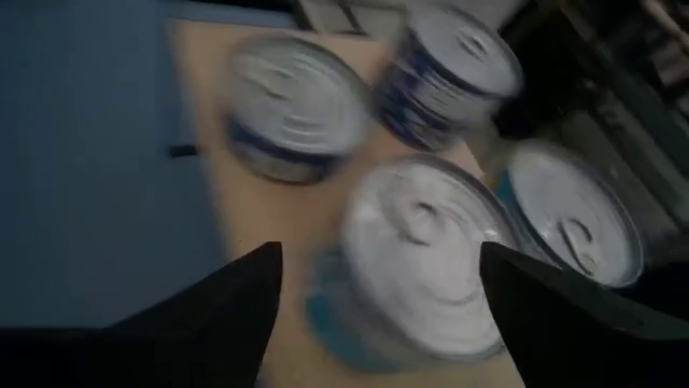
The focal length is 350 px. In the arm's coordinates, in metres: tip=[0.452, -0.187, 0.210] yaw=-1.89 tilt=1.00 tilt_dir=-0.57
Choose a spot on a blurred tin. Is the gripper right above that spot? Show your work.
Blurred tin: at (419, 259)
Where the gripper would land: (364, 270)
Gap right in the image ≈ 0.021 m
Gap up in the image ≈ 0.007 m
Image right, in the arm's axes = (cos(yaw), sin(yaw)) = (cos(-1.89), sin(-1.89)) = (-0.314, -0.949)
Image up, in the arm's axes = (-sin(yaw), cos(yaw)) = (0.949, -0.314)
Move = gap right × image right + gap up × image up = 0.021 × (-0.314, -0.949) + 0.007 × (0.949, -0.314) = (0.000, -0.022) m
Target = tip + move = (0.452, -0.187) + (0.000, -0.022) = (0.452, -0.209) m
Length of the move = √(0.000² + (-0.022)²) = 0.022 m
Lined up (within 0.02 m)? 0.022 ≥ 0.02, so no
